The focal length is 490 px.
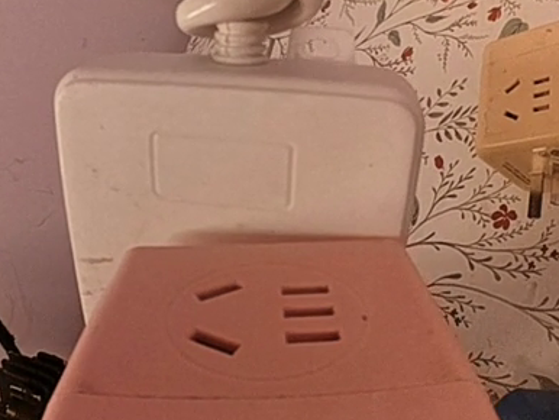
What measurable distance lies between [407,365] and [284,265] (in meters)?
0.032

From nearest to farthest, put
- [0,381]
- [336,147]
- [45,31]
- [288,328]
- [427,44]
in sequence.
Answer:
[288,328] → [336,147] → [0,381] → [427,44] → [45,31]

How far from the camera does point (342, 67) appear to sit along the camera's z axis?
99mm

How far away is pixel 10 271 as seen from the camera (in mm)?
731

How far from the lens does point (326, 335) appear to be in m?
0.073

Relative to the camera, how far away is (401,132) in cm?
9.3

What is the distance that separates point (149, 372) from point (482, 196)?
0.755 ft

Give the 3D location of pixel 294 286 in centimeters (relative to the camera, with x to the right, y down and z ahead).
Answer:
(0.3, 1.3, 8.4)

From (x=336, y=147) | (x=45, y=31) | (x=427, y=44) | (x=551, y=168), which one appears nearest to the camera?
(x=336, y=147)

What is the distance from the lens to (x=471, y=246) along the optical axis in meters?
0.249

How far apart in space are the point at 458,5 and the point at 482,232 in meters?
0.170

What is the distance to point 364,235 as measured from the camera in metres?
0.102

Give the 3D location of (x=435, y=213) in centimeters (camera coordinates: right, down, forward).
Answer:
(9.0, 0.3, 27.7)

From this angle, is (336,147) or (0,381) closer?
(336,147)

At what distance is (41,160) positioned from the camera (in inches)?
30.21

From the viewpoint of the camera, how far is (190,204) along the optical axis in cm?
10.1

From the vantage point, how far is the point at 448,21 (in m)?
0.316

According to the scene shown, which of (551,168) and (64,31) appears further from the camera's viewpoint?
(64,31)

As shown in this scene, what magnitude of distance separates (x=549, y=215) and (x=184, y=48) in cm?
84.4

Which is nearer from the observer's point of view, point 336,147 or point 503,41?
point 336,147

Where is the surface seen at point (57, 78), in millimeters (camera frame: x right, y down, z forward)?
(-391, -226, 786)

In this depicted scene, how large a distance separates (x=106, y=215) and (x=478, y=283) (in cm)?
19.6
